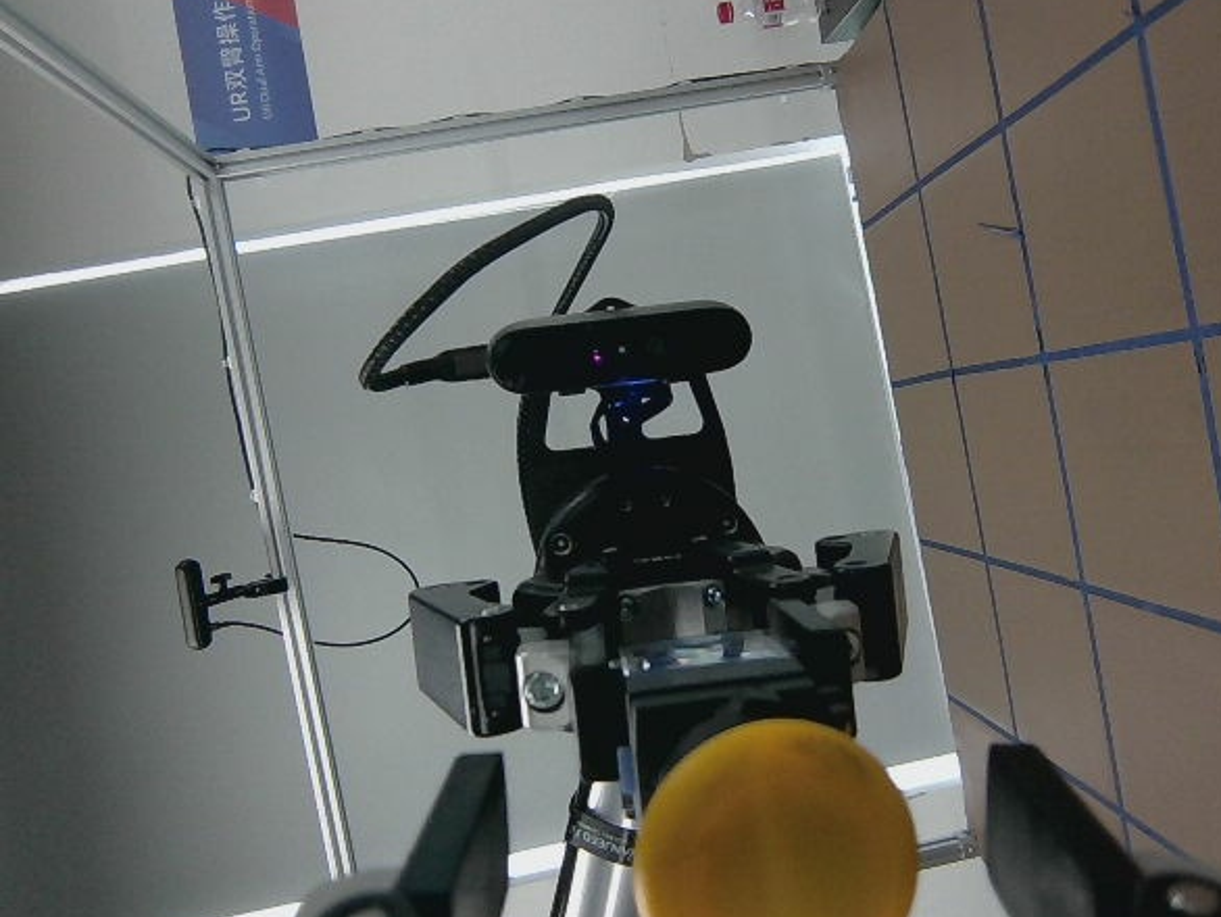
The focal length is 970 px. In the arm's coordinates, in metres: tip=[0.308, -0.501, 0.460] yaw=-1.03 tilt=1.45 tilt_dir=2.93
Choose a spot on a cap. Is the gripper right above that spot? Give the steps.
Cap: at (776, 824)
Spot straight below the gripper: right of the image
Error right in the image ≈ 0.010 m (measured in the arm's xy plane; from this camera angle, the point appears left of the landing spot)
Error up in the image ≈ 0.015 m
Image right, in the arm's axes = (cos(yaw), sin(yaw)) = (cos(-1.03), sin(-1.03)) = (0.515, -0.857)
Image up, in the arm's axes = (-sin(yaw), cos(yaw)) = (0.857, 0.515)
Move = error right * image right + error up * image up = 0.010 * (0.515, -0.857) + 0.015 * (0.857, 0.515) = (0.018, -0.001) m
New position = tip + move = (0.308, -0.501) + (0.018, -0.001) = (0.326, -0.502) m
Distance to move = sqrt(0.018^2 + (-0.001)^2) = 0.018 m
Lined up (within 0.02 m)? 0.018 < 0.02, so yes
